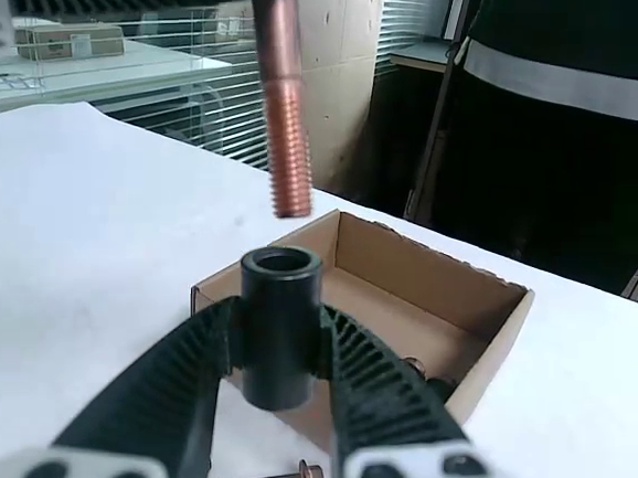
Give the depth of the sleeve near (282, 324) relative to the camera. 122 millimeters
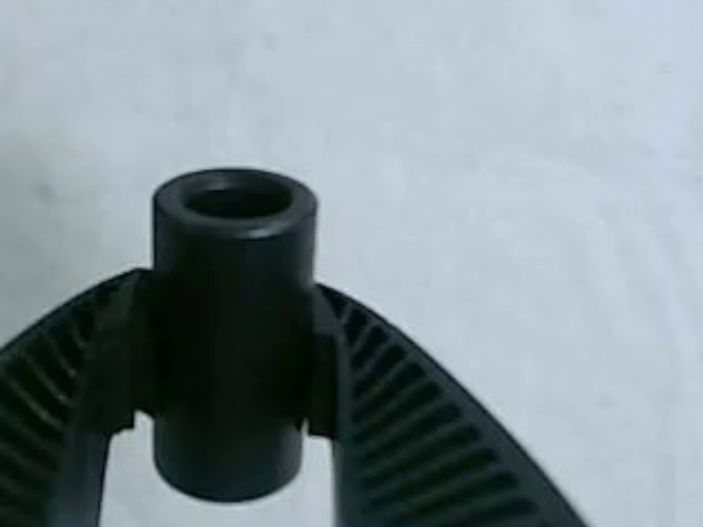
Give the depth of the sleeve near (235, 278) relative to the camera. 120 millimeters
